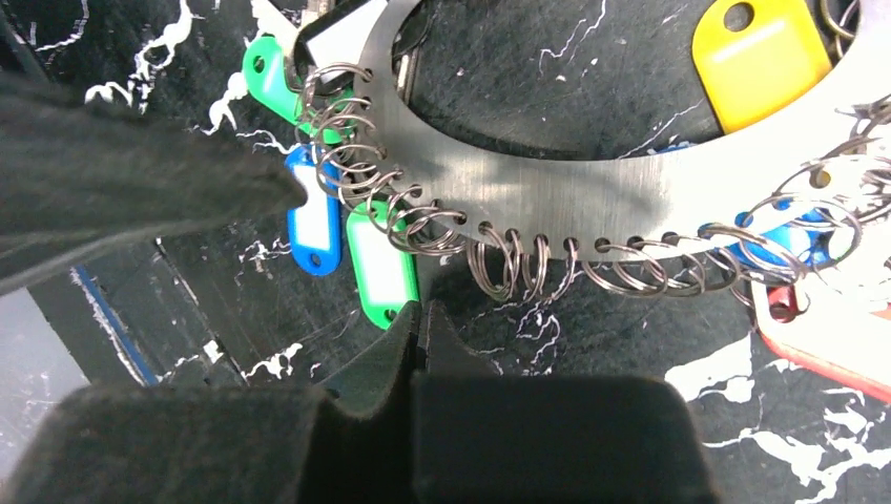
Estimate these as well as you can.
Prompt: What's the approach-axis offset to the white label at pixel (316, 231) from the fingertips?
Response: 0.032 m

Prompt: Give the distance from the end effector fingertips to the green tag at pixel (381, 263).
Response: 0.022 m

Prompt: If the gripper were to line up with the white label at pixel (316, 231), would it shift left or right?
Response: left

